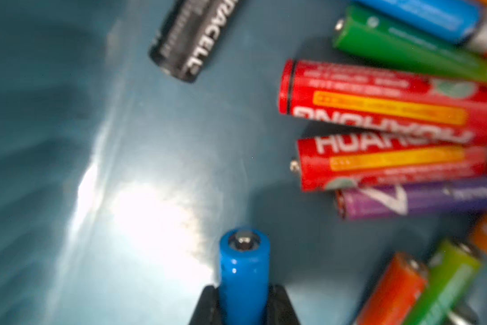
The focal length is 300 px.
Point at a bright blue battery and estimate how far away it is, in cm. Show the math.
Pixel: (244, 258)
Endpoints: (223, 314), (264, 314)
Size in pixels = 264 - 223 = 41 px
Physical size: about 1.1 cm
Depth = focal length * physical size / size in pixels = 300 * 1.1 / 41 = 8.0 cm
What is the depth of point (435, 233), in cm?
9.1
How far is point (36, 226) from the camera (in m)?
0.09
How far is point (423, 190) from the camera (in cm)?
8.0
